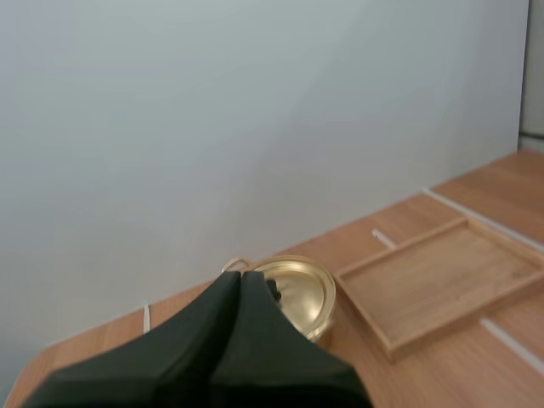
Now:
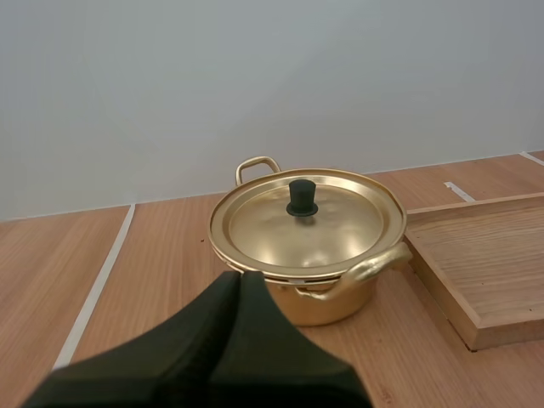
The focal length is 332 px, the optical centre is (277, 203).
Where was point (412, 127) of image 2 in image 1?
[340, 196]
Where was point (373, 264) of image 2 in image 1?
[315, 335]
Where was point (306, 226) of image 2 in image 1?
hidden
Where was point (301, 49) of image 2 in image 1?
[245, 170]
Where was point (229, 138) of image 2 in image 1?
[208, 240]
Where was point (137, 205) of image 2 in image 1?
[149, 306]
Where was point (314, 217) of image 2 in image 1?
[279, 302]
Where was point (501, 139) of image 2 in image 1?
[406, 186]
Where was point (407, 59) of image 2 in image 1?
[322, 155]
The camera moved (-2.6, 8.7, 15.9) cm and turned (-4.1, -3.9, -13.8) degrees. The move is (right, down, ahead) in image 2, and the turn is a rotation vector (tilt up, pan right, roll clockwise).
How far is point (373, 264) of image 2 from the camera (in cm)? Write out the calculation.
In image 1: (315, 335)
Lens distortion: small
With the camera's turn undone = (315, 335) rotated by (4.1, 3.9, 13.8) degrees = (307, 317)
Shift in x = 307 − 373 = -66 px
Pixels from centre = 307 − 277 = 30 px
Depth = (focal length × move right − pixels from centre × move ahead) ÷ shift = (332 × (-2.6) − 30 × 15.9) ÷ (-66) = (-863.2 − 477) ÷ (-66) = -1340.2 ÷ (-66) = 20.3 cm
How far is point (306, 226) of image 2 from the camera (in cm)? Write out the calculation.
In image 1: hidden, so can't triangulate
Depth by eye ≈ 26.8 cm
